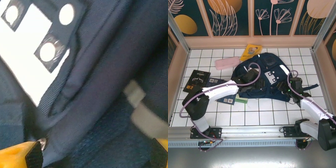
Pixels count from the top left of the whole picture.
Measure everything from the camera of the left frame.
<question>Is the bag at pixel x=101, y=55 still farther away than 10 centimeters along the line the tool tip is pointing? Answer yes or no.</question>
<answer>no</answer>
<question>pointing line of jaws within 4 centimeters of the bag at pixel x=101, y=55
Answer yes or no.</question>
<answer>yes</answer>
